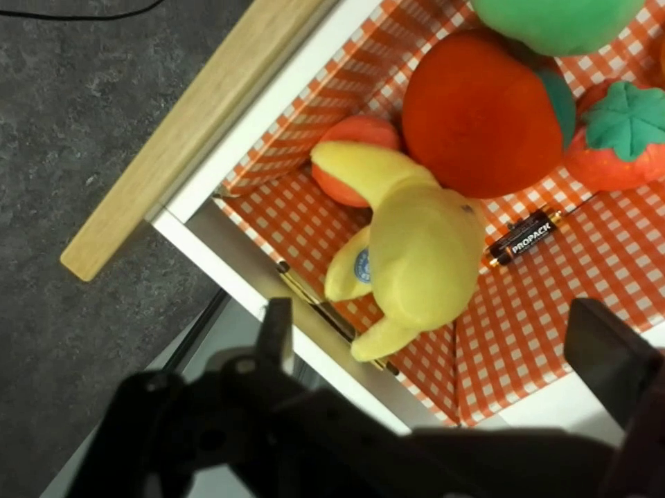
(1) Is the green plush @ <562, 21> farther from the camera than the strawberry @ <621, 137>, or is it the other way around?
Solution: The strawberry.
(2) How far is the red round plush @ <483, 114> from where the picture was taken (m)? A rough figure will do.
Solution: Approx. 0.22 m.
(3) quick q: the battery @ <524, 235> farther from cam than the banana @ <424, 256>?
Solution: Yes.
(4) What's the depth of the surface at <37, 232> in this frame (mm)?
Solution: Approx. 1302 mm.
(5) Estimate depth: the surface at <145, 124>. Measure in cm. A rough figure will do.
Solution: Approx. 112 cm.
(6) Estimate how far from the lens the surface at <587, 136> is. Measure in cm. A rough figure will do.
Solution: Approx. 26 cm.
